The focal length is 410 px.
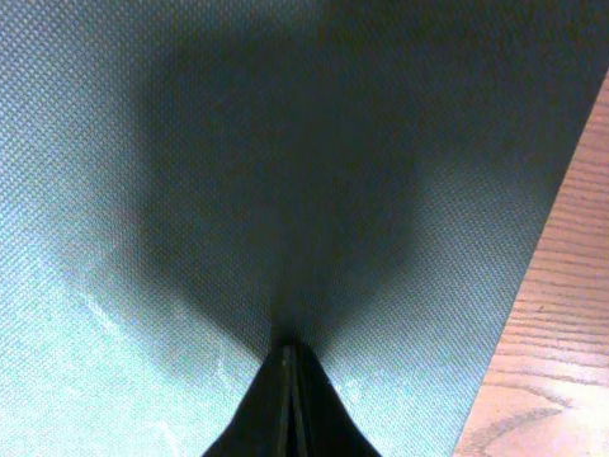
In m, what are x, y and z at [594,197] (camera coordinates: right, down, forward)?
(0.127, -0.014, 0.184)

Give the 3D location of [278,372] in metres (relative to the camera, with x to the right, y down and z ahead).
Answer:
(-0.005, 0.027, 0.076)

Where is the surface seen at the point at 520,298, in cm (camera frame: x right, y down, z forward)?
(10.4, 3.4, 20.2)

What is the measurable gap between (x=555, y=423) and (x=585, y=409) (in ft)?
0.06

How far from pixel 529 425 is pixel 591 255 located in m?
0.11

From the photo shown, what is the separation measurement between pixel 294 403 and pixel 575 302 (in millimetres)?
193

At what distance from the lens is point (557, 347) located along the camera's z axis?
217 mm

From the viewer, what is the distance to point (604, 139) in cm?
17.4

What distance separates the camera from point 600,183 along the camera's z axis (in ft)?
0.60

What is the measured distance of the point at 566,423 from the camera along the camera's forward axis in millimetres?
241

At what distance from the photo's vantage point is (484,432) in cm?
23.6

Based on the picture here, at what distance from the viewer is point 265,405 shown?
65 millimetres

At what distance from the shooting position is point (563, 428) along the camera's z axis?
24.3 cm

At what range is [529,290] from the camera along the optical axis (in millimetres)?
200

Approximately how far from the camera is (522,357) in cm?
21.7
